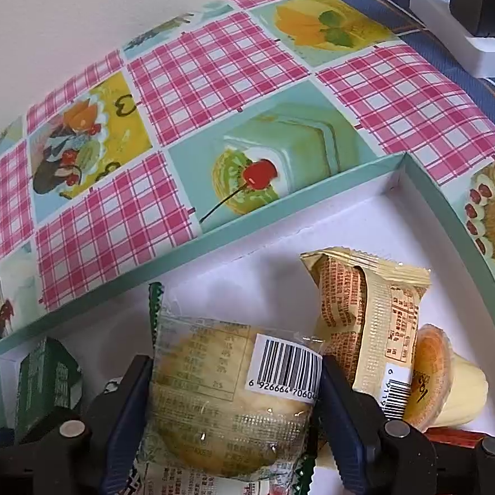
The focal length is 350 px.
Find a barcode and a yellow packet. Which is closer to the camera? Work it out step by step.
Barcode: at (281, 368), depth ≈ 9.7 cm
Yellow packet: at (371, 297), depth ≈ 12.1 cm
Depths: 9.7 < 12.1
Closer to the camera: barcode
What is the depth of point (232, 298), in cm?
18.0
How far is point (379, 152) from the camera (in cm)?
18.4
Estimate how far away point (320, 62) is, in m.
0.22
